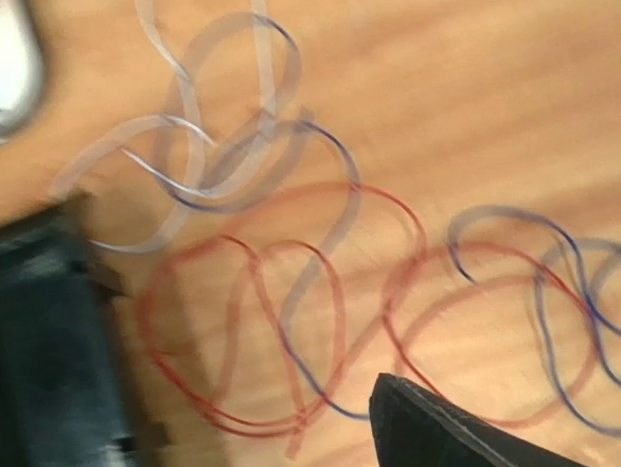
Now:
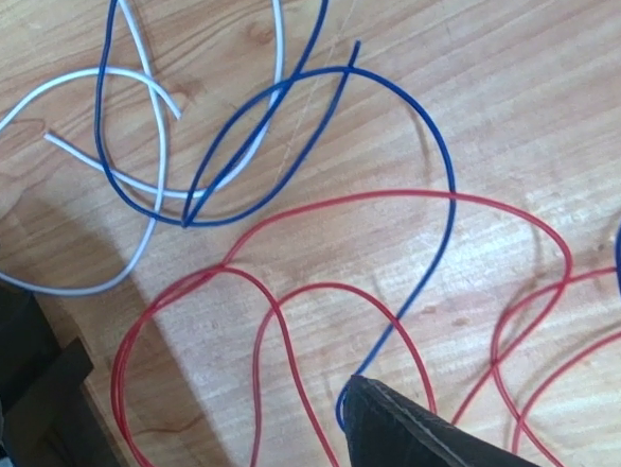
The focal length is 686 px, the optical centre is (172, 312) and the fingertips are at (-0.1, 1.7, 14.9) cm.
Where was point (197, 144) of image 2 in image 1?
[212, 162]
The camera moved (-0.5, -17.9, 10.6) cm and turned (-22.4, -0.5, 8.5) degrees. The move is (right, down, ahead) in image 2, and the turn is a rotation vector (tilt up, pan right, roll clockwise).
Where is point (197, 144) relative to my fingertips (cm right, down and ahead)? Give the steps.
Match in image 1: (212, 162)
Lens distortion: small
With the camera's turn undone = (212, 162) rotated by (22.4, 0.5, -8.5) degrees = (177, -169)
Disparity in y = -169 - 144 = -313 px
Pixels from centre = -169 - 312 = -481 px
Depth = (focal length · move down - pixels from centre · move ahead) / disparity = (686 · (-17.9) - (-481) · 10.6) / (-313) = (-12279.4 - (-5098.6)) / (-313) = -7180.8 / (-313) = 22.9 cm
Right of the camera = (x - centre x) · depth / focal length = (197 - 172) · 22.9 / 686 = 0.8 cm
Down from the camera = (y - centre y) · depth / focal length = (144 - 312) · 22.9 / 686 = -5.6 cm
From the fingertips = (right, down, depth) - fingertips = (0.8, -5.6, 22.9) - (-0.1, 1.7, 14.9) = (0.9, -7.3, 8.0) cm
If I closed now, would that point be between the fingertips? no
